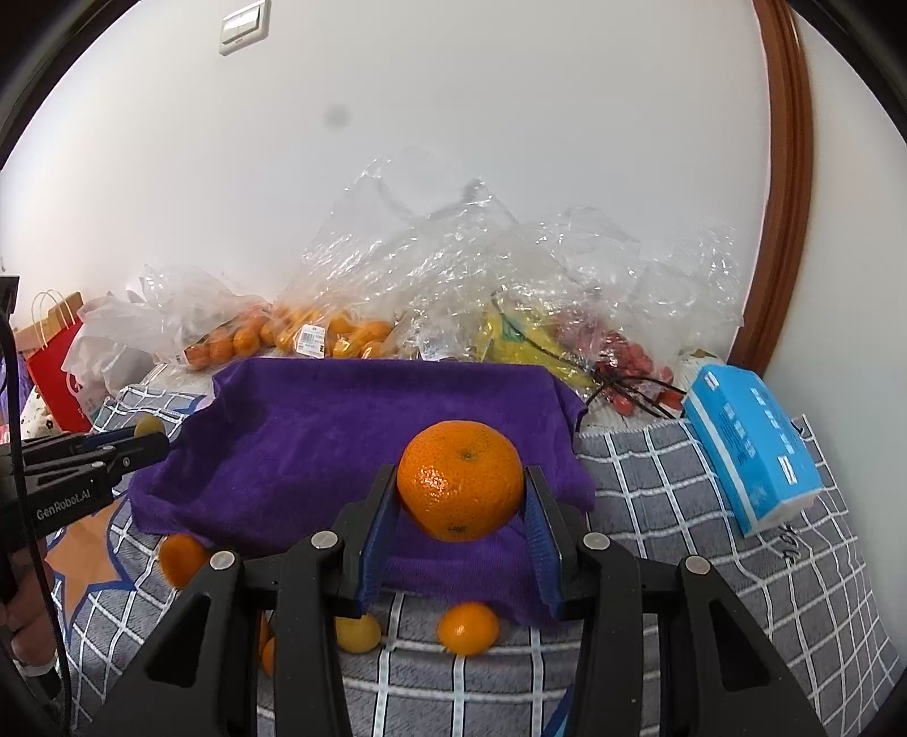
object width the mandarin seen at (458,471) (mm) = 39
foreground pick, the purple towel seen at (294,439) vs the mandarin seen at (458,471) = mandarin
